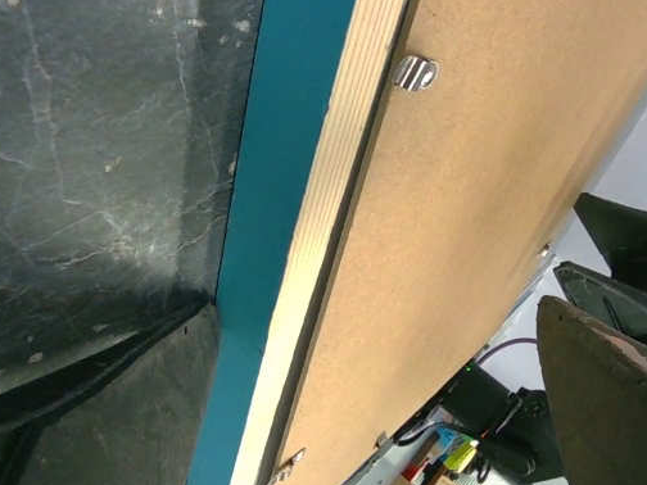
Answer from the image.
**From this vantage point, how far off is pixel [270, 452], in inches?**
8.2 in

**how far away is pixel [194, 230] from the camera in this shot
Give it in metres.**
0.130 m

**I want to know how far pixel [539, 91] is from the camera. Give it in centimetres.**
22.2 cm

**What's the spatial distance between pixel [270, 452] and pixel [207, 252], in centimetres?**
10.2 cm

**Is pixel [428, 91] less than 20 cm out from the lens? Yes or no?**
Yes

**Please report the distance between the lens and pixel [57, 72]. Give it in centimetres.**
8.4 cm

